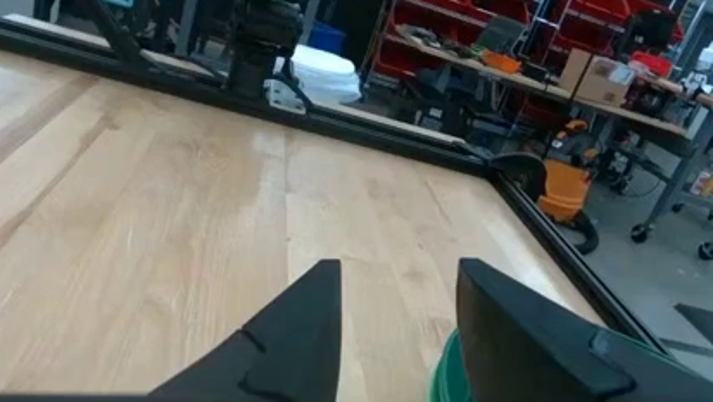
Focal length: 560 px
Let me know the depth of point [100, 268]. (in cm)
Roughly 35.6 centimetres.

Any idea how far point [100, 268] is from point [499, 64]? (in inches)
Roughly 128.1 inches.

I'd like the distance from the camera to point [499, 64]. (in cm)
Roughly 332.4 centimetres.

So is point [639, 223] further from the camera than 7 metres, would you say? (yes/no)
No.

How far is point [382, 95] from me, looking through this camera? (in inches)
Roughly 141.8 inches.

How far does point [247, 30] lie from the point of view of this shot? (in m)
Roughly 0.686 metres.

